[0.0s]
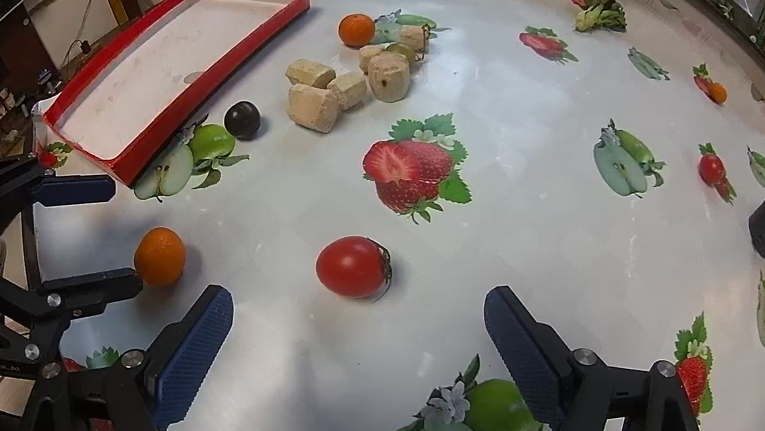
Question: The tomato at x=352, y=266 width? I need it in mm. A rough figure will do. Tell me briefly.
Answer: I'd say 38 mm.

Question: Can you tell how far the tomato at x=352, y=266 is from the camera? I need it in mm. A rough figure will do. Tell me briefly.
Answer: Somewhere near 154 mm.

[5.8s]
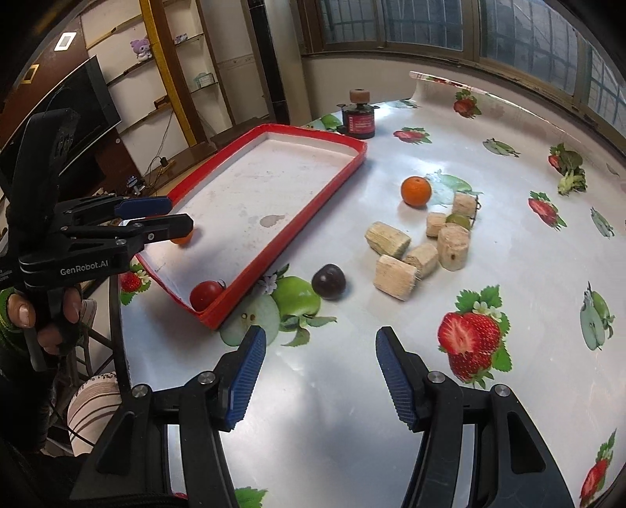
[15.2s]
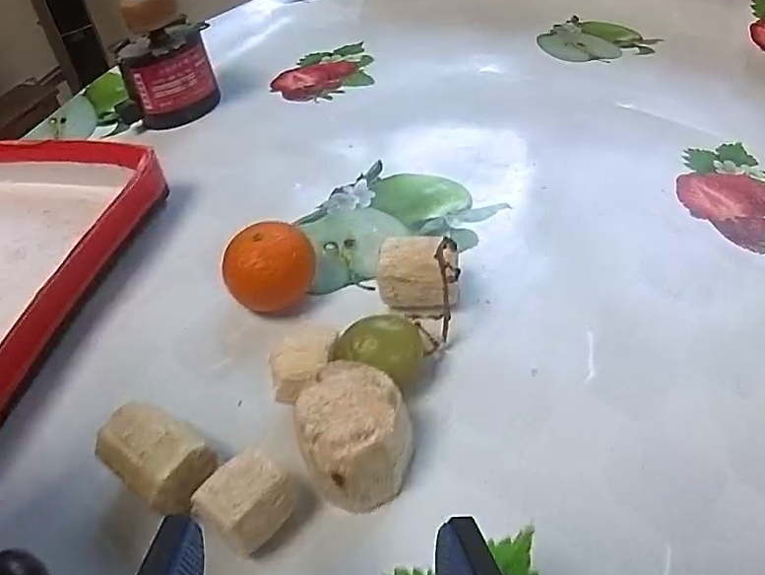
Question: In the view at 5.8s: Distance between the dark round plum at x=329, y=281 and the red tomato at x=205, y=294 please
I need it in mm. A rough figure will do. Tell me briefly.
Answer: It comes to 104 mm.

